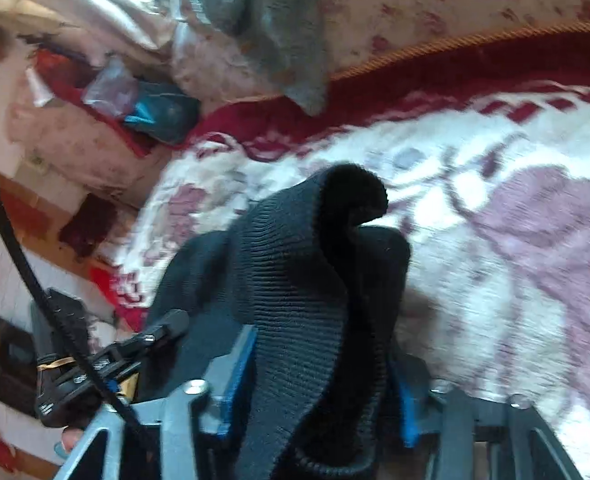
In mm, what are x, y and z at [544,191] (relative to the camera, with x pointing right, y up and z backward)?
(122, 27, -95)

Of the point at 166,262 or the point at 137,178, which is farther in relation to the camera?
the point at 137,178

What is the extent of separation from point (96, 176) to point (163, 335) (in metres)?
1.517

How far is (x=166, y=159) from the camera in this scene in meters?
1.239

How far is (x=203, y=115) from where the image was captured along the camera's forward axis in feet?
2.660

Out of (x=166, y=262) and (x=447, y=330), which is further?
(x=166, y=262)

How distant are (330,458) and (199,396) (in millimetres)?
48

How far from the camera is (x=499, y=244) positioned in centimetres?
10.4

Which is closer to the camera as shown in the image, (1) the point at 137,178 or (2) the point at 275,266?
(2) the point at 275,266

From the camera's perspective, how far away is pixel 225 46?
470 mm

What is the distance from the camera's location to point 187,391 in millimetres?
71

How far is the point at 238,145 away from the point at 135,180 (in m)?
1.116

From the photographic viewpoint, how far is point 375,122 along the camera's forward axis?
26.9cm

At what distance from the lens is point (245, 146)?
0.486 meters

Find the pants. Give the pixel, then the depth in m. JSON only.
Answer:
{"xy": [303, 285], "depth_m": 0.087}

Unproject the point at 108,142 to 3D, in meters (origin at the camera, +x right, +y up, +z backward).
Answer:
(-0.969, 0.521, -1.151)

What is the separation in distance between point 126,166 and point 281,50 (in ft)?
4.162

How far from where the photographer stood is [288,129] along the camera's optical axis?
17.38 inches
